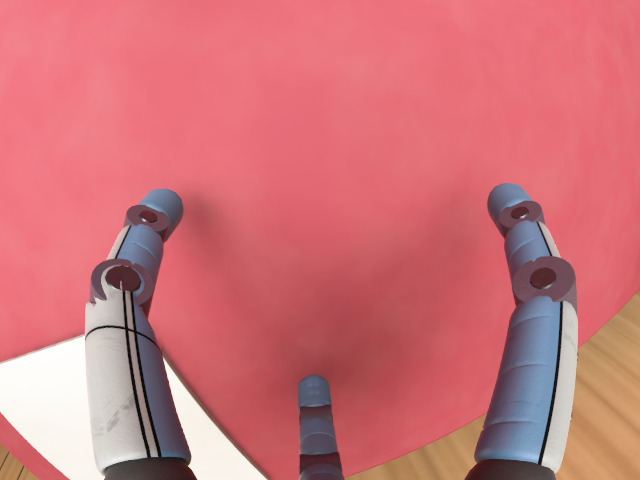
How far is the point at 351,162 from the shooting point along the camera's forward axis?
0.507 feet

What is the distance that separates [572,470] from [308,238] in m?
0.422

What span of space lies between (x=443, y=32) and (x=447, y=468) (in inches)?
17.67

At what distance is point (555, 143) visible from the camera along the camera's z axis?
0.176 m

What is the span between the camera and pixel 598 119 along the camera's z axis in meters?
0.179

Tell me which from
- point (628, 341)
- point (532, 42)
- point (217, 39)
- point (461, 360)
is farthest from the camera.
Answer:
point (628, 341)

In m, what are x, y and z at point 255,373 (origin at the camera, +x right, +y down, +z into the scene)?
(-0.041, 0.085, 0.184)

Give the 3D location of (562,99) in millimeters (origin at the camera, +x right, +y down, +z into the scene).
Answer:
(180, -104, 166)

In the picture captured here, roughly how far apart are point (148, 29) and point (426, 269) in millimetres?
205

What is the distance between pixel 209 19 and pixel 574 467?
53.7cm

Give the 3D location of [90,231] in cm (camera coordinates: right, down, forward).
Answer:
(-12.4, -0.5, 13.7)

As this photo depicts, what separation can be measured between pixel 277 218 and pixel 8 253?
0.585ft

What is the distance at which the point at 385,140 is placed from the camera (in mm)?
154

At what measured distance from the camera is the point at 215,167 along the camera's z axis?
142mm

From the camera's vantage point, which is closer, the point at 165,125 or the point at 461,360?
the point at 165,125

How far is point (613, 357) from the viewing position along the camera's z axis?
1.033 feet

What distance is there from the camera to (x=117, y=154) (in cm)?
13.0

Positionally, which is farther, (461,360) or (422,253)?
(461,360)

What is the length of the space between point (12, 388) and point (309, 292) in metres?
0.268

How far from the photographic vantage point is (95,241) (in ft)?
0.458

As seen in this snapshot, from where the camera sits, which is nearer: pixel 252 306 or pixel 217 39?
pixel 217 39

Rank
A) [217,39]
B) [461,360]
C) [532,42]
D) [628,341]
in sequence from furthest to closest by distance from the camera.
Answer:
[628,341] → [461,360] → [532,42] → [217,39]

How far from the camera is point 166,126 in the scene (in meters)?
0.131
